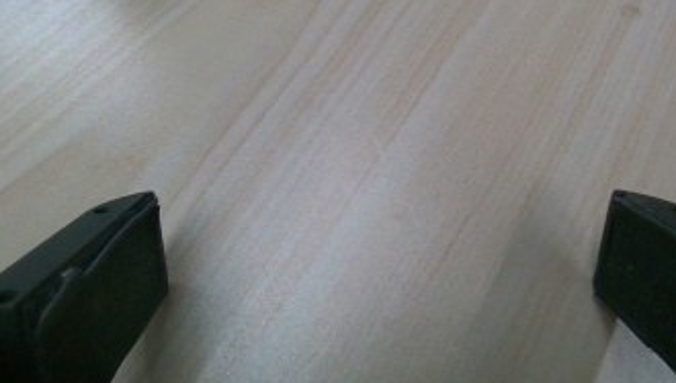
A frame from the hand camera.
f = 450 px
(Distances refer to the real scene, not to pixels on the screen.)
Question: Calculate the distance from point [87, 287] to point [107, 138].
Answer: approx. 0.062 m

Question: Find the distance between point [175, 84] and the camera.
Answer: approx. 0.121 m

Question: What is the true 3D distance from point [175, 84] to point [423, 328]?
Answer: approx. 0.090 m

Question: Does point [91, 322] appear closer to the camera than point [423, 328] in this picture?
Answer: yes

Question: Between point [107, 138] and point [87, 287], which is further from where the shot was taken?
Answer: point [107, 138]

Question: how far away is point [423, 316] from the camera in this shot
Answer: approx. 0.096 m

Question: please estimate depth for point [367, 234]
Answer: approx. 0.104 m

